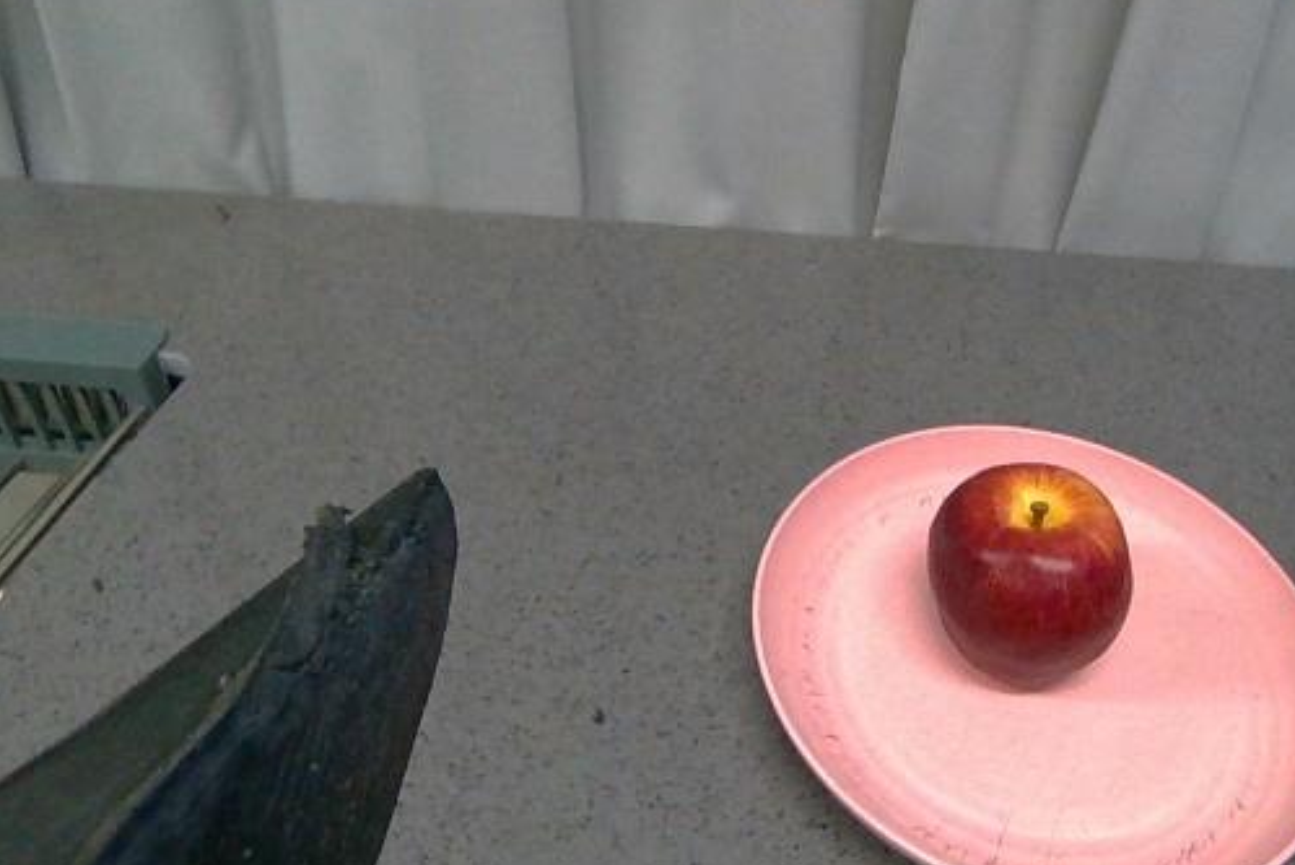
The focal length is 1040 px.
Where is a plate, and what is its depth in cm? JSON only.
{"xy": [1135, 790], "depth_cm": 37.2}
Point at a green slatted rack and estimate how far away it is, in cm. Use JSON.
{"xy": [50, 390], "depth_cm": 57.6}
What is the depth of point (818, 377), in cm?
58.4
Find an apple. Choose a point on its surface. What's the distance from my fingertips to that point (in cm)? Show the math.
Where the fingertips would meet: pixel (884, 503), depth ≈ 10.2 cm
Apple: pixel (1026, 546), depth ≈ 37.7 cm
Ahead = object depth - fingertip depth = 37.7 - 10.2 = 27.5 cm
Right of the fingertips ≈ 8.0 cm
Down from the fingertips ≈ 6.6 cm
Straight-line distance = √(ahead² + right² + down²) = √(27.5² + 8.0² + 6.6²) = 29.4 cm
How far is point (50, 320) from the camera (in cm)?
58.5
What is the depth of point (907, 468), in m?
0.487
